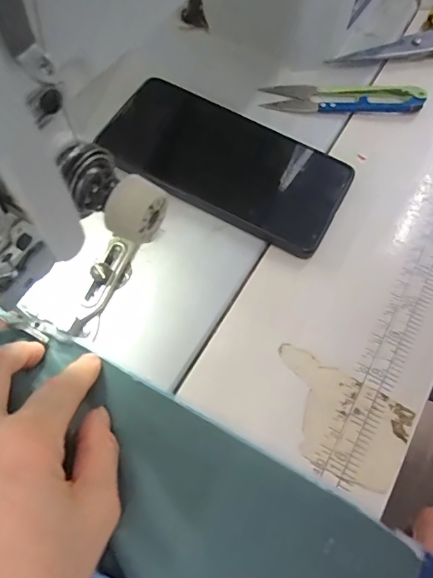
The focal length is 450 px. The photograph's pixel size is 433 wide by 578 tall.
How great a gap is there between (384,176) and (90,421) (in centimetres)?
24.8

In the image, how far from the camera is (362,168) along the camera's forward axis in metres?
0.31

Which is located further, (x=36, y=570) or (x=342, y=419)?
(x=342, y=419)

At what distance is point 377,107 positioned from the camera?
1.065 ft

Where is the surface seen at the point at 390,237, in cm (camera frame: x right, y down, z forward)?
(11.6, -3.4, 29.2)

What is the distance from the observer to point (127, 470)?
0.22m

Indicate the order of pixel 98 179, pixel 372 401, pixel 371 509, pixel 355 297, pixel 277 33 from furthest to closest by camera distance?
1. pixel 277 33
2. pixel 355 297
3. pixel 372 401
4. pixel 371 509
5. pixel 98 179

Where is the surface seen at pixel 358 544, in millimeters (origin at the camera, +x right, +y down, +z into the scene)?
(67, 121, 206)

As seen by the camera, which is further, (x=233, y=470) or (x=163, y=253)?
(x=163, y=253)

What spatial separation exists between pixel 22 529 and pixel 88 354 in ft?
0.35

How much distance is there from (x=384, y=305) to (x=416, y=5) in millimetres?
293

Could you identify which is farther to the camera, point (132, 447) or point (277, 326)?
point (277, 326)

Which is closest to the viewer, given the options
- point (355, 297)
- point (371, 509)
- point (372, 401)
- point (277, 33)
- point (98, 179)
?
point (98, 179)

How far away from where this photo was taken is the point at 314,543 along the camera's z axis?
20.7 cm

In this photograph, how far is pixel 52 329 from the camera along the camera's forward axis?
250 millimetres

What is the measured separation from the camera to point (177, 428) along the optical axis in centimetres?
23.0

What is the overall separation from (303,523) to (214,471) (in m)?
0.05

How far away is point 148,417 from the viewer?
23.3 centimetres

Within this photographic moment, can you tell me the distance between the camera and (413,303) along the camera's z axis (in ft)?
0.88

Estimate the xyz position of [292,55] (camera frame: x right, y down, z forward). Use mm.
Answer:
(58, -177, 338)

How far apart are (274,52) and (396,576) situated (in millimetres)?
344

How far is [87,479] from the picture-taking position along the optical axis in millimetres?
183

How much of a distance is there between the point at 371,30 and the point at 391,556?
0.38m
